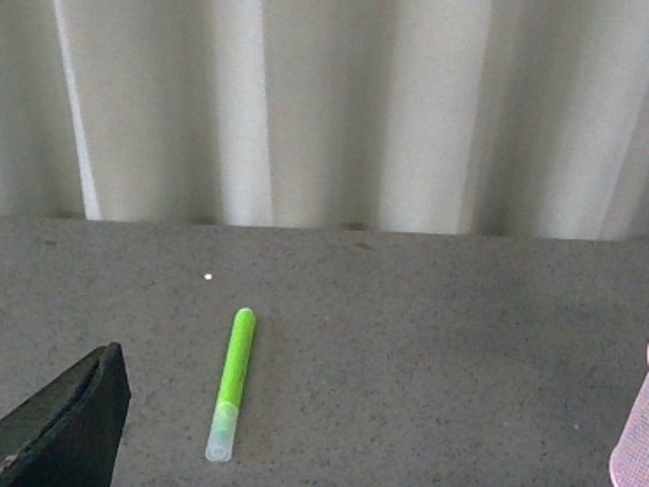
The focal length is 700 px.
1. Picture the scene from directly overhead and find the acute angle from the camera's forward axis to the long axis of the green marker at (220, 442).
Approx. 2 deg.
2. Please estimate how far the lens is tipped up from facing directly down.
Approx. 57 deg.
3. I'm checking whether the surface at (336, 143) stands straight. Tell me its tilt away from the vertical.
Approx. 3 deg.
